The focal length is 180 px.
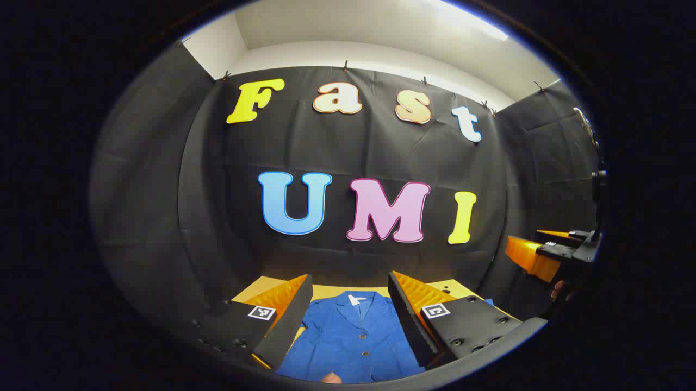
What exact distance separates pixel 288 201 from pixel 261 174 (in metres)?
0.21

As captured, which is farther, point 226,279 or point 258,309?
point 226,279

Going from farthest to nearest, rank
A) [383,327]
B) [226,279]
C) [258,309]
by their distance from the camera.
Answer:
[226,279], [383,327], [258,309]

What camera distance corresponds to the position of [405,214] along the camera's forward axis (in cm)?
77.3

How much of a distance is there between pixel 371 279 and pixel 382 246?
20.7 centimetres

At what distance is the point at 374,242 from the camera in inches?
30.50

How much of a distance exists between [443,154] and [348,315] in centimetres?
93.0

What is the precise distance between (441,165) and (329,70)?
0.88 m

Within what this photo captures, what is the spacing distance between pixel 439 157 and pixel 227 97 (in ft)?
4.41

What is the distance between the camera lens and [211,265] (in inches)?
25.93

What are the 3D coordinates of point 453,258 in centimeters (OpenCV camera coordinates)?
(58.1, 37.2, 78.6)

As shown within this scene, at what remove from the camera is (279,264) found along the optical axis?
767mm

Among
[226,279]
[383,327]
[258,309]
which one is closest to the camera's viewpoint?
[258,309]

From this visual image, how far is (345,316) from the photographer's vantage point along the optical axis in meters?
0.48

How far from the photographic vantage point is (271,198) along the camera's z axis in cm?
75.1

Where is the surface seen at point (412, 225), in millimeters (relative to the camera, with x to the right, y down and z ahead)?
(303, 140, 774)

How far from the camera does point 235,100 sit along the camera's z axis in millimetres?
733

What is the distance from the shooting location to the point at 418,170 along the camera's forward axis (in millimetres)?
770

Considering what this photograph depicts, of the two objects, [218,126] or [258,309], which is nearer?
[258,309]

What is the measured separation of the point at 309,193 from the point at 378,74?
34.51 inches

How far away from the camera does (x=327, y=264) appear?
77.6cm

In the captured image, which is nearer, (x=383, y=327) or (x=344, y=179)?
(x=383, y=327)

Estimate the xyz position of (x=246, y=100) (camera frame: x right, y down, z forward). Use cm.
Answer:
(-60.0, -66.6, 73.4)
